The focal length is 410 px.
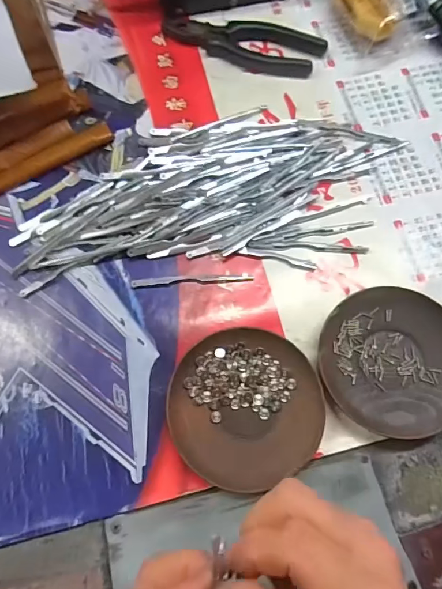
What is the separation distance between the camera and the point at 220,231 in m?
0.362

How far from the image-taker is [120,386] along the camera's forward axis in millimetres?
326

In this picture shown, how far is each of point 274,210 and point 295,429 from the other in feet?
0.612

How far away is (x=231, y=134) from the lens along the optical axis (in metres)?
0.393

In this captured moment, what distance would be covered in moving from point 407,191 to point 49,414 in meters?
0.368

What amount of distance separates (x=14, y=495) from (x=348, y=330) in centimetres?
28.1

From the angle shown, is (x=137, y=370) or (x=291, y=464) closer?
(x=291, y=464)

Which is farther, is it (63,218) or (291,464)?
(63,218)

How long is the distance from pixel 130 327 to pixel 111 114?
216 mm

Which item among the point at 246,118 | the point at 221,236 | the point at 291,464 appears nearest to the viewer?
the point at 291,464

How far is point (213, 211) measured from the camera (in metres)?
0.363

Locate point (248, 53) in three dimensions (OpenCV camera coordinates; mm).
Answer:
(29, -254, 432)

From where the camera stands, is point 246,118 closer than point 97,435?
No

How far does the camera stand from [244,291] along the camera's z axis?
352mm

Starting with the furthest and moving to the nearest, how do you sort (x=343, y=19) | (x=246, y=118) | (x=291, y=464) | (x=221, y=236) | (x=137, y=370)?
(x=343, y=19)
(x=246, y=118)
(x=221, y=236)
(x=137, y=370)
(x=291, y=464)

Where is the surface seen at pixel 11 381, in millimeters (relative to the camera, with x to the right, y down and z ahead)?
(-166, 69, 326)

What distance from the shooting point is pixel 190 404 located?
1.022 ft

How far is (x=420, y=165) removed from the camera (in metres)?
0.394

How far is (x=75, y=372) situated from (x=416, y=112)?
0.408m

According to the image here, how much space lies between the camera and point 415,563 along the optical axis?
0.285m

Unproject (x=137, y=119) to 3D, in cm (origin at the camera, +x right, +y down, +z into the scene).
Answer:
(-8.2, -17.3, 40.4)

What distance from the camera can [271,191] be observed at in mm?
371

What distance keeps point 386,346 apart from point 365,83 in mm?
276
